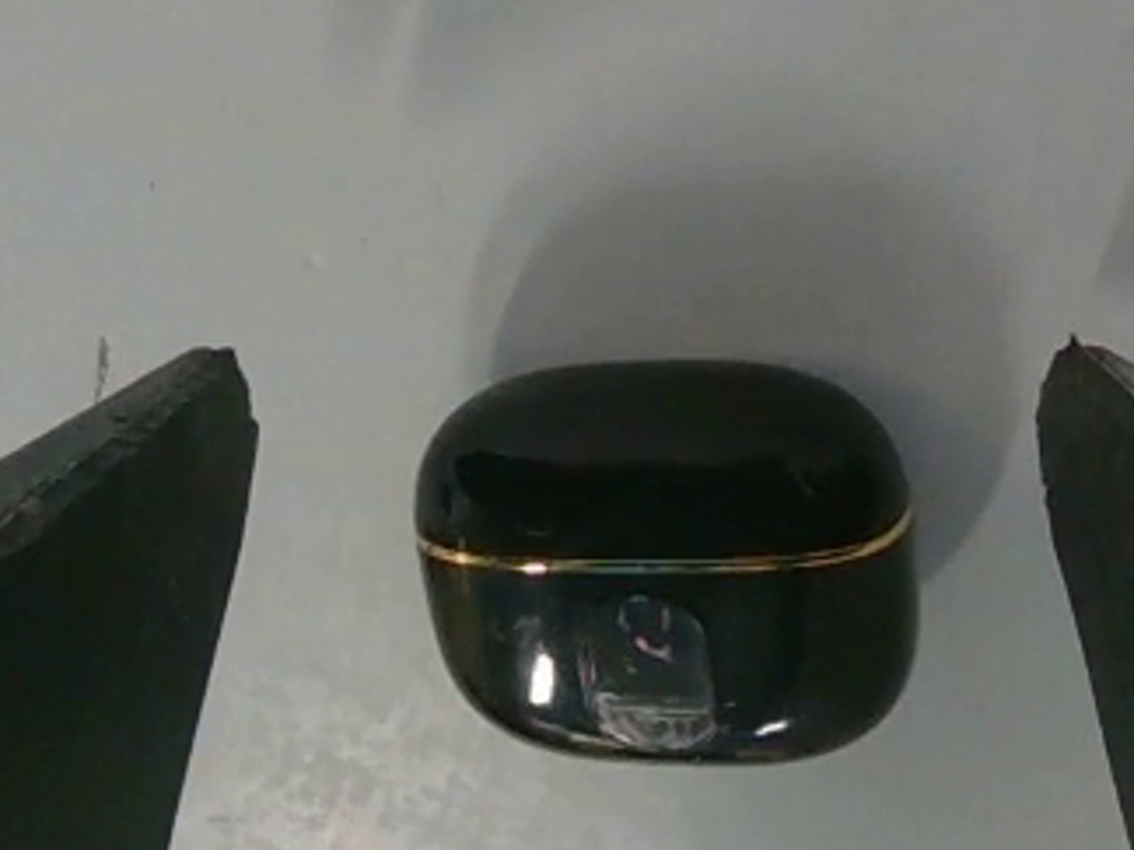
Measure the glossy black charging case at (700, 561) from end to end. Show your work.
Physical span ~ 5.0 cm
Endpoints: (425, 561), (911, 561)
Apparent span = 911 - 425 = 486 px
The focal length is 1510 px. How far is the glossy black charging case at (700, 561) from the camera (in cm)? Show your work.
Depth = focal length * physical span / apparent span = 1510 * 5.0 / 486 = 15.5 cm
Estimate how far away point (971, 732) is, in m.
0.179
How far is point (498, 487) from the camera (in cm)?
15.3
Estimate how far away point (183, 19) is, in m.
0.169
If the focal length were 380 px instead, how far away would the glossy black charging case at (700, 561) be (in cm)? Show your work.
Depth = focal length * physical span / apparent span = 380 * 5.0 / 486 = 3.9 cm
